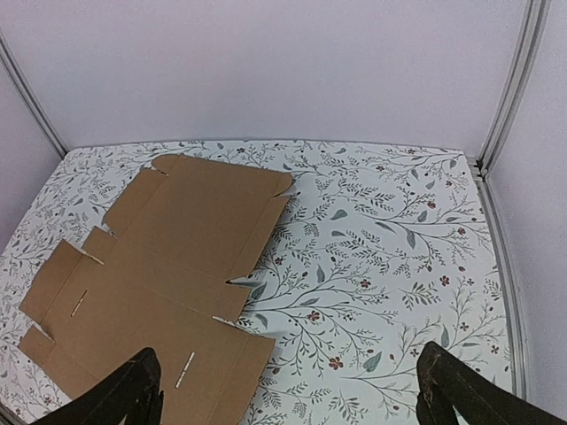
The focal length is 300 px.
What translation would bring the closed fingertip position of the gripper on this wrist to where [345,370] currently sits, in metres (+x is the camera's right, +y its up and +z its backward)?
(0.078, -0.157, -0.262)

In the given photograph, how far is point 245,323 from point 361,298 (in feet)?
0.557

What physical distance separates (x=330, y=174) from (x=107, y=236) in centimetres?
45.4

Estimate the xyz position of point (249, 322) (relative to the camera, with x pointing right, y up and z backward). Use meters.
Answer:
(-0.051, -0.160, -0.413)

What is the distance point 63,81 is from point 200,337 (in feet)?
2.343

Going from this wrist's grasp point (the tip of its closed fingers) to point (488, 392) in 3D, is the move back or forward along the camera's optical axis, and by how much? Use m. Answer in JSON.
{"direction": "back", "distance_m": 0.038}

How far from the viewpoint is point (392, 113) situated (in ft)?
1.829

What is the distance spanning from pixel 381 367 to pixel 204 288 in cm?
28.8

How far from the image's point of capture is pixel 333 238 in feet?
1.594

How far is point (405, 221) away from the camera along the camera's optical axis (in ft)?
1.604

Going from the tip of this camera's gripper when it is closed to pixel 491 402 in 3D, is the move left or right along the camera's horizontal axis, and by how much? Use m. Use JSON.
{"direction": "right", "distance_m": 0.050}

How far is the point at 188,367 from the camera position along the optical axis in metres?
0.375

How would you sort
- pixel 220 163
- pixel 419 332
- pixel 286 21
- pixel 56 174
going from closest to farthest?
1. pixel 419 332
2. pixel 286 21
3. pixel 220 163
4. pixel 56 174

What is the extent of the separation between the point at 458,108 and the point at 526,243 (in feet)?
0.948

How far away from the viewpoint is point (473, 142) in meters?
0.560

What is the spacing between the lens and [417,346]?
1.178 ft

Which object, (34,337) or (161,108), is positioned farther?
(161,108)

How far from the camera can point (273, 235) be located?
1.649ft

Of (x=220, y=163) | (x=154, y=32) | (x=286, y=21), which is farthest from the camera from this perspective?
(x=220, y=163)

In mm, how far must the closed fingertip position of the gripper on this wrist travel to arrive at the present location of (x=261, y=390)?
316

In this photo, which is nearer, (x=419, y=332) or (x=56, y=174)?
(x=419, y=332)

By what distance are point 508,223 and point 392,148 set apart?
0.940 ft

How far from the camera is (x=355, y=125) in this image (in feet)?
1.963

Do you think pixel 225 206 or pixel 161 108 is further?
pixel 161 108

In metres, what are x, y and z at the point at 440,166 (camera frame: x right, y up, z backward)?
(0.319, 0.092, -0.559)

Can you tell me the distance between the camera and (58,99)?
0.635 m

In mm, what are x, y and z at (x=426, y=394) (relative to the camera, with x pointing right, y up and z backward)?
(49, -63, -83)
